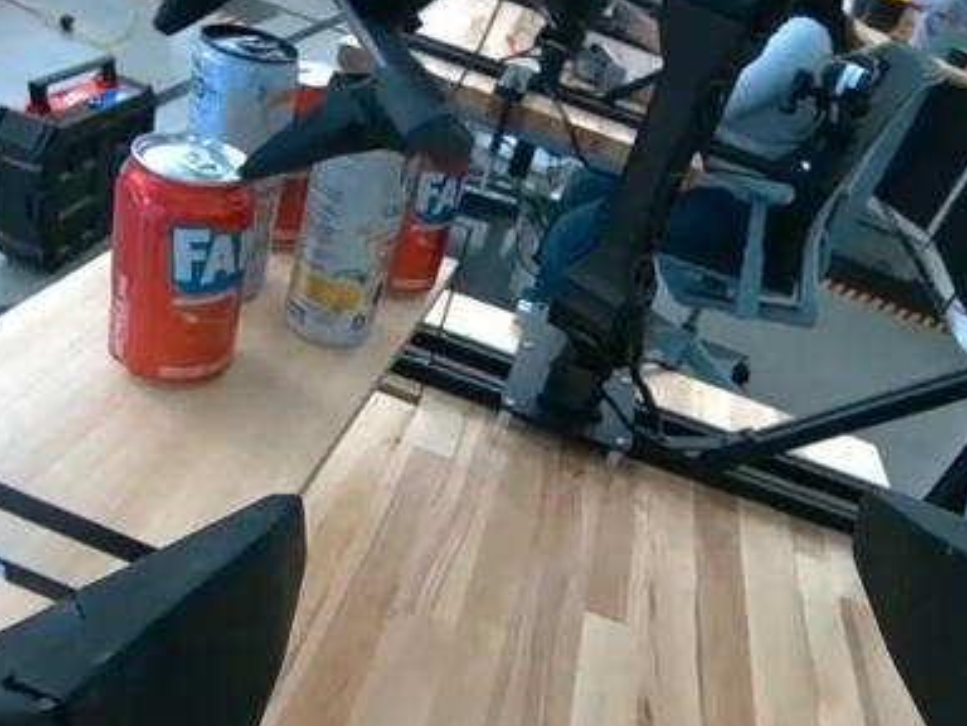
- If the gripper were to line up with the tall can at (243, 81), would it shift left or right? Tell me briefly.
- Left, no doubt.
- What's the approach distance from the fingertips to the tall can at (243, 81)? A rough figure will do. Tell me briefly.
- Something like 37 centimetres.
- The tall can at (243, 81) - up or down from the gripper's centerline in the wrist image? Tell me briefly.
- Should be up.
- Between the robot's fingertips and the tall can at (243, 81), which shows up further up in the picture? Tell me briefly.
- In the picture, the tall can at (243, 81) appears further up.
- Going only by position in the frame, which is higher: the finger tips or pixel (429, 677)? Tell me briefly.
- In the frame, the finger tips appear higher than pixel (429, 677).
